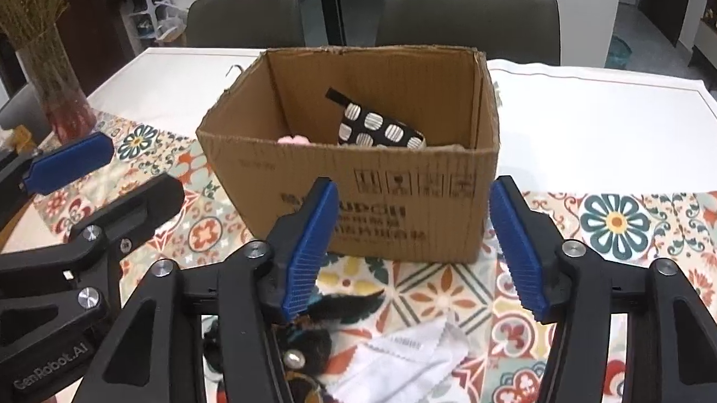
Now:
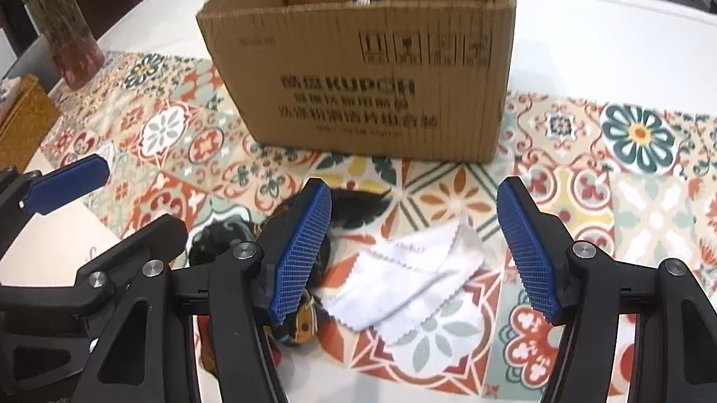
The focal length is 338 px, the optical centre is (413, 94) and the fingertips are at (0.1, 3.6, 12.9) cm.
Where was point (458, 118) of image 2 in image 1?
[445, 233]
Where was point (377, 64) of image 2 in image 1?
[371, 193]
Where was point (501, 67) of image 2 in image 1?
[484, 196]
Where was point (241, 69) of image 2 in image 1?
[241, 183]
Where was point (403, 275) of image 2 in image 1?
[398, 364]
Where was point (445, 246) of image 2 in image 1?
[434, 340]
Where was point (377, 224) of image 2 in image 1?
[372, 320]
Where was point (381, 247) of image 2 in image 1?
[377, 340]
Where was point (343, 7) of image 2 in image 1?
[339, 148]
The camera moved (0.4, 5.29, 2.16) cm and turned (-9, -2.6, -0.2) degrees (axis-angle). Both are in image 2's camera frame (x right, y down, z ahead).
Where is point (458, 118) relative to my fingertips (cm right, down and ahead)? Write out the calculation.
Same point in image 1: (445, 233)
Lens distortion: too large to triangulate
Estimated depth ≈ 24.3 cm
Right of the camera = (x - centre x) · depth / focal length = (458 - 413) · 24.3 / 338 = 3.2 cm
Down from the camera = (y - centre y) · depth / focal length = (118 - 94) · 24.3 / 338 = 1.7 cm
From the fingertips = (right, down, depth) - fingertips = (3.2, 1.7, 24.3) - (0.1, 3.6, 12.9) = (3.1, -1.9, 11.4) cm
Between the fingers? no
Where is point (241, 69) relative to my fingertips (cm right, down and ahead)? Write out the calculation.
Same point in image 1: (241, 183)
Lens distortion: too large to triangulate
Estimated depth ≈ 24.0 cm
Right of the camera ≈ -13.5 cm
Down from the camera ≈ -2.0 cm
From the fingertips = (right, down, depth) - fingertips = (-13.5, -2.0, 24.0) - (0.1, 3.6, 12.9) = (-13.6, -5.6, 11.1) cm
Between the fingers? no
